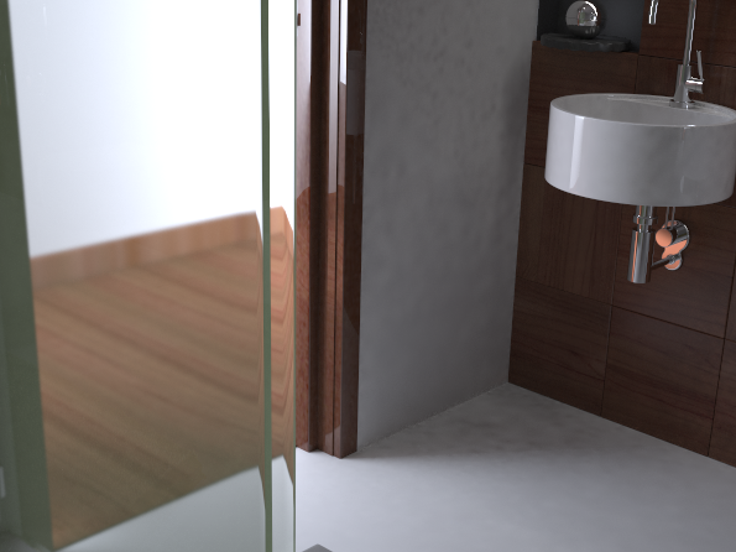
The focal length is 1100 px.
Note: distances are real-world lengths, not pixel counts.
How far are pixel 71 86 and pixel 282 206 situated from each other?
1.02 ft

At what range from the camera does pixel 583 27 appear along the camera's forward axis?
2626mm

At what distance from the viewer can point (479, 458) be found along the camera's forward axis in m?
2.66

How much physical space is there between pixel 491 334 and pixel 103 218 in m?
1.97

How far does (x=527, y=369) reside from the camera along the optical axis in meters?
3.04

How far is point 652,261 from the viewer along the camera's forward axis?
2.51m

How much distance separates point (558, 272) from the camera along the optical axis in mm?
2894

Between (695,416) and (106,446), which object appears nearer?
(106,446)

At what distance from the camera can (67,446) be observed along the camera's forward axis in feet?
3.79

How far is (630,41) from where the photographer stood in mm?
2646

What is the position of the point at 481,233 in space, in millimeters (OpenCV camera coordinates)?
(296, -111, 2841)

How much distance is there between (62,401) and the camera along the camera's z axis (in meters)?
1.14

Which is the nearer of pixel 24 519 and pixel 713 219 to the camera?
pixel 24 519

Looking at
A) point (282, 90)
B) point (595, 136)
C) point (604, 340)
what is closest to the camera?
point (282, 90)

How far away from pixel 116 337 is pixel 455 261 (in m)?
1.70

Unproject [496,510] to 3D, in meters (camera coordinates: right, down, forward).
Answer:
(0.29, 0.52, 2.43)

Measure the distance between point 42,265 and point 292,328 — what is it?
0.36m

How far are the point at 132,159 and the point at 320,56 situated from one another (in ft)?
4.33

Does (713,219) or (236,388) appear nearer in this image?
(236,388)

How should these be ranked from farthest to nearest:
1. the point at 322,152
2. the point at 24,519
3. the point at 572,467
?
the point at 572,467
the point at 322,152
the point at 24,519

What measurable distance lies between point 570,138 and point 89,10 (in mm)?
1415

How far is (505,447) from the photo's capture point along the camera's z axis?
8.92 feet

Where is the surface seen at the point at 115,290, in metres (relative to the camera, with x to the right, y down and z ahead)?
(-0.26, 0.02, 1.15)
